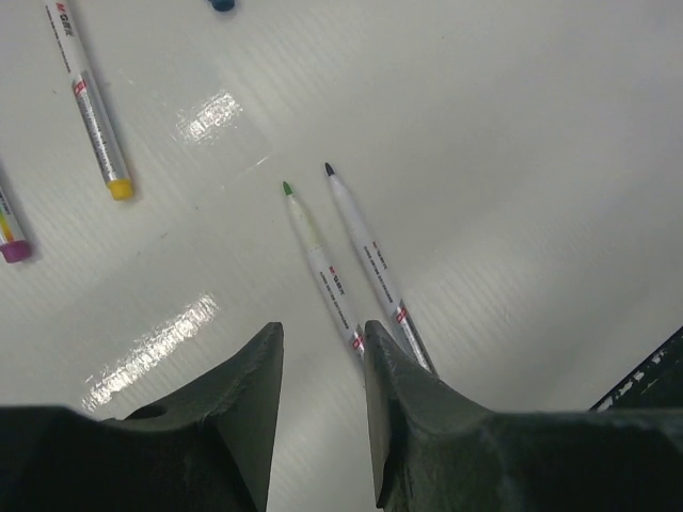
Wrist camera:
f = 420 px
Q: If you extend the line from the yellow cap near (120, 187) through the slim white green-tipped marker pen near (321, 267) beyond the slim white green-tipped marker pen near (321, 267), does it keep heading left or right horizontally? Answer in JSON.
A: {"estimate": "right"}
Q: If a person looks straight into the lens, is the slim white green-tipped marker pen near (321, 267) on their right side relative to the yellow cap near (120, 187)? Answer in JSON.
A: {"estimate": "no"}
